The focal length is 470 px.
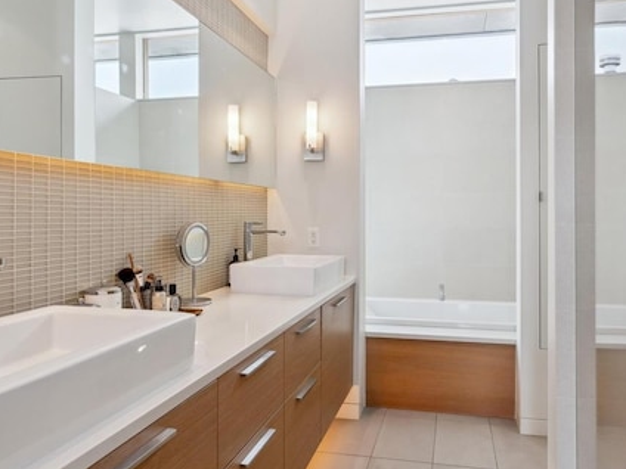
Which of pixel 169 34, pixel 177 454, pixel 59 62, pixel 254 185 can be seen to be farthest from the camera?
pixel 254 185

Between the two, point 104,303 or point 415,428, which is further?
point 415,428

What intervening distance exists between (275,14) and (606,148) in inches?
80.3

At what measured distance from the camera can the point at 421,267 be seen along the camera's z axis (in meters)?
3.75

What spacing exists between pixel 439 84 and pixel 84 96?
112 inches

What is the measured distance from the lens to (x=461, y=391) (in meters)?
2.71

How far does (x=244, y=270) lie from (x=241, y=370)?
3.07 feet

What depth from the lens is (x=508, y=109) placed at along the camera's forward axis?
3451 millimetres

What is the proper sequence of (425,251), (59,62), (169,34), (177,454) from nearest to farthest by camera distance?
(177,454) → (59,62) → (169,34) → (425,251)

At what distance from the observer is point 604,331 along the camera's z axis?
5.05 feet

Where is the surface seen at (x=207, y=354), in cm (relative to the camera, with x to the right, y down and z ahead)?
(-26, 29, 122)

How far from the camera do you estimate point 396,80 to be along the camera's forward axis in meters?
3.74

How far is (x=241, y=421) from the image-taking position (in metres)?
1.30

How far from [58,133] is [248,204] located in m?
1.38

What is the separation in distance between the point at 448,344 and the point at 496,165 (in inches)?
61.9

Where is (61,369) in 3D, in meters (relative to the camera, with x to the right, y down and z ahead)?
(-0.36, 0.20, 0.75)

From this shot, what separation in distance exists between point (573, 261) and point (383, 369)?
1.47 m

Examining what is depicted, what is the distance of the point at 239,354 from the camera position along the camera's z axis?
126 centimetres

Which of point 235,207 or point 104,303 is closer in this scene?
point 104,303

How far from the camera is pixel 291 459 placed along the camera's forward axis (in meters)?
1.69

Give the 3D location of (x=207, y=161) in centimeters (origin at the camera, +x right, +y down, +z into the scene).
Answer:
(-46, -33, 212)

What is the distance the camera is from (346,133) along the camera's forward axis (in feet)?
8.75

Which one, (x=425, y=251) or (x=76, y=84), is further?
(x=425, y=251)
